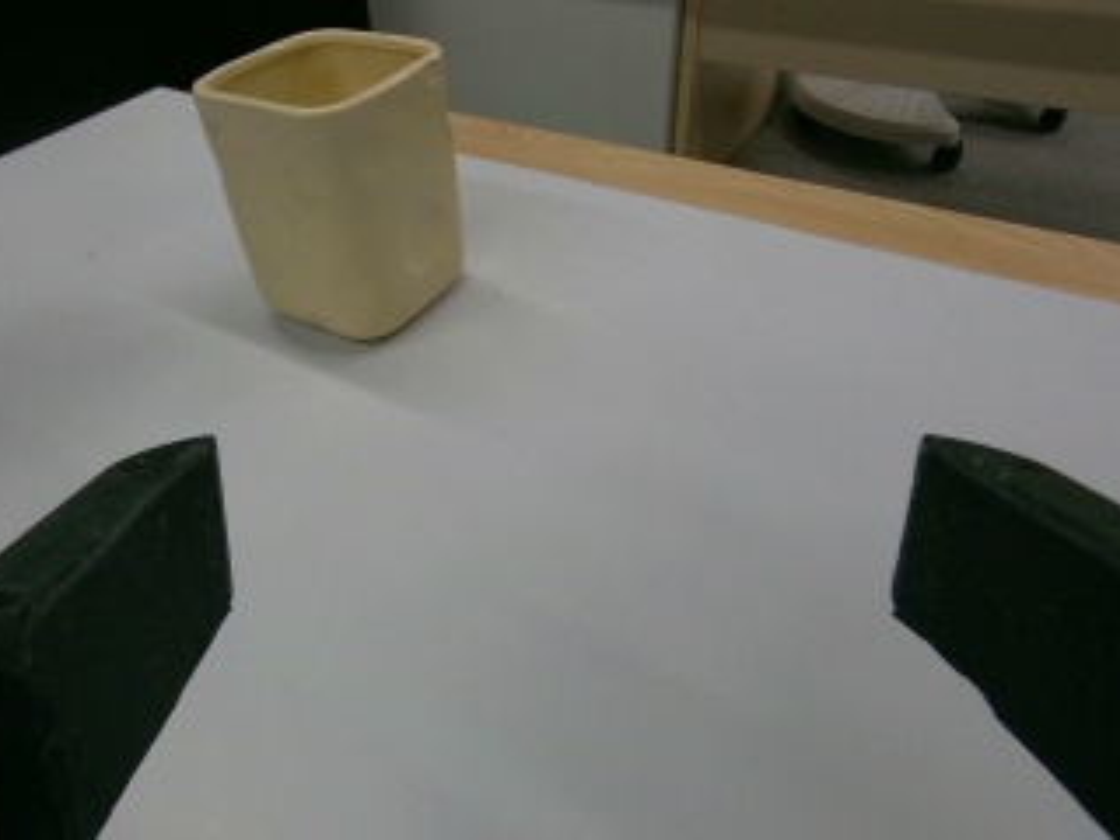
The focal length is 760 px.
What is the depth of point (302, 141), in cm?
27.3
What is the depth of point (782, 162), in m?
1.67
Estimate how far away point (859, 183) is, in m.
1.58
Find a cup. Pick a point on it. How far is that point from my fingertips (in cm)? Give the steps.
Where the fingertips would meet: at (551, 478), depth ≈ 11.2 cm
Cup: at (327, 124), depth ≈ 26.8 cm
Ahead = object depth - fingertip depth = 26.8 - 11.2 = 15.6 cm
Right of the fingertips ≈ -6.7 cm
Down from the fingertips ≈ -11.4 cm
Straight-line distance = √(ahead² + right² + down²) = √(15.6² + (-6.7)² + (-11.4)²) = 20.5 cm
